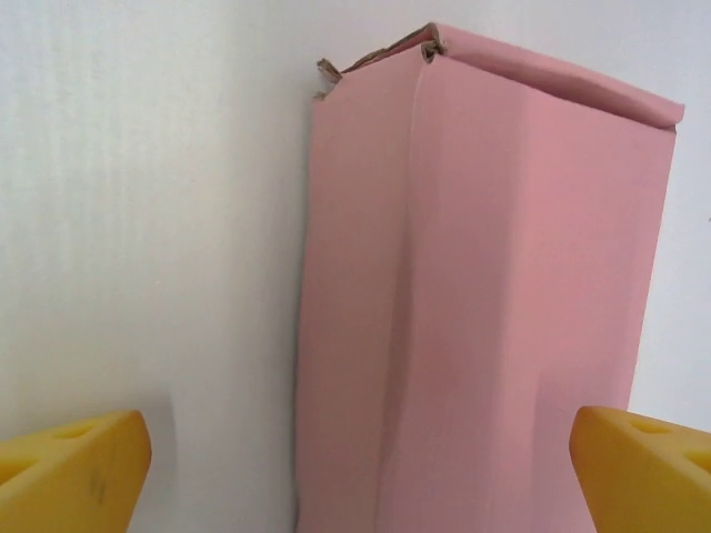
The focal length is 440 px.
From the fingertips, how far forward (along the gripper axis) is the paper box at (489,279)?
0.8 centimeters.
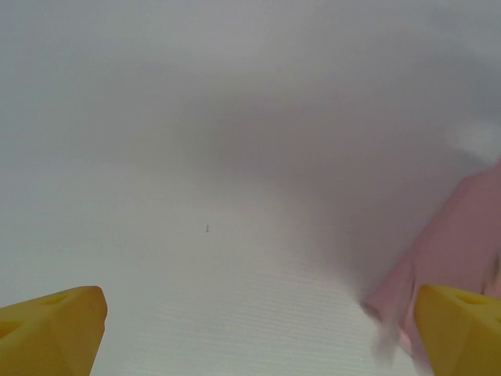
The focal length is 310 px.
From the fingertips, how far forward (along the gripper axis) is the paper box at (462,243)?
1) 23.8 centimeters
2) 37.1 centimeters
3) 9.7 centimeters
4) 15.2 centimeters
4)
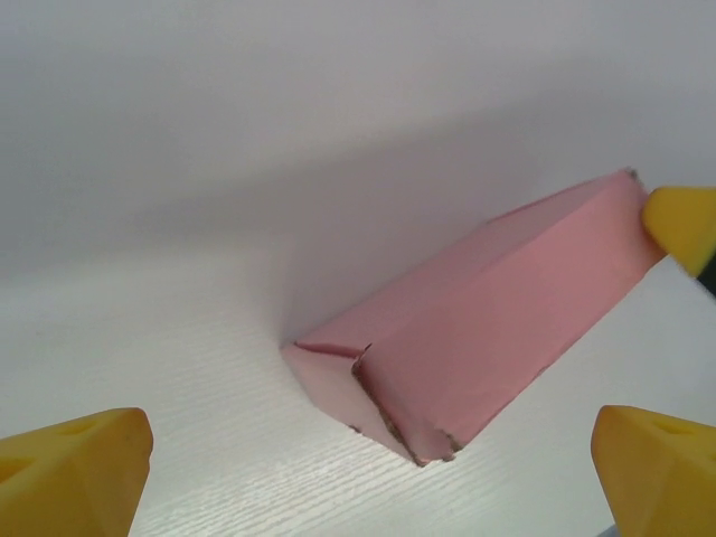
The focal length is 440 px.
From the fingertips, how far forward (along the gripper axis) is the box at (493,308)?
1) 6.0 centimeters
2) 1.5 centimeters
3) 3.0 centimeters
1)
